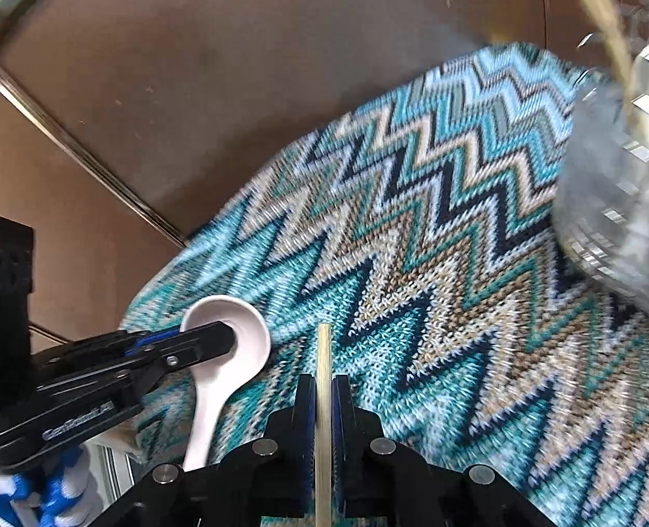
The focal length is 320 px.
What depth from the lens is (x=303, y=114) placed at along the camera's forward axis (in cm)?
28.5

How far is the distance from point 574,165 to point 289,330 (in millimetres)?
176

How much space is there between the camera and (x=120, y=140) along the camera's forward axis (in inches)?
8.85

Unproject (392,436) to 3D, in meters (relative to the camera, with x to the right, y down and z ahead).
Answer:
(0.032, 0.080, 0.132)

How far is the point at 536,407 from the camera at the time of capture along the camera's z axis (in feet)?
0.373

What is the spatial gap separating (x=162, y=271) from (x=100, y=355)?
0.110 meters

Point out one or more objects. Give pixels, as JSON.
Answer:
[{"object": "wooden chopstick", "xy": [323, 359]}]

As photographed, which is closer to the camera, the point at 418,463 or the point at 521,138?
the point at 418,463

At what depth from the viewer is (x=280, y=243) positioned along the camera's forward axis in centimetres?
21.8

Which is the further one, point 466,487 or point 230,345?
point 230,345

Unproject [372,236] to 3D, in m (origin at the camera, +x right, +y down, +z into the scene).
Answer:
(0.029, -0.017, 0.194)

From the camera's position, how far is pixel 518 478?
3.92 inches

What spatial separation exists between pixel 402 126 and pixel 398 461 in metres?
0.241

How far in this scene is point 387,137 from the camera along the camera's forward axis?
239 mm

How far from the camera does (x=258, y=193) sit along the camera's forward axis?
9.70 inches

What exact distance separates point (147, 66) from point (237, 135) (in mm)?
112

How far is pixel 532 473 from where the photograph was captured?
9.8 centimetres

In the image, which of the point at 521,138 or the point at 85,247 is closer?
the point at 521,138
